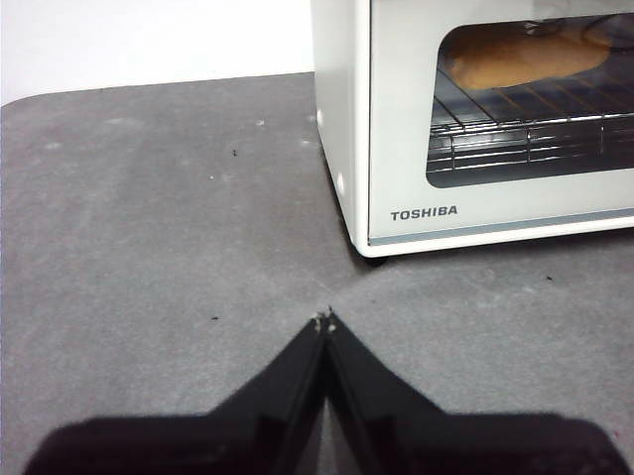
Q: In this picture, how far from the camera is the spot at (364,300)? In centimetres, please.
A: 28.5 cm
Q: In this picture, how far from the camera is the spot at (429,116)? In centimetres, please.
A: 23.4 cm
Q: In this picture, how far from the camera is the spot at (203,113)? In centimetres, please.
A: 56.2 cm
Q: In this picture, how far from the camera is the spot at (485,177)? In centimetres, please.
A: 26.1 cm
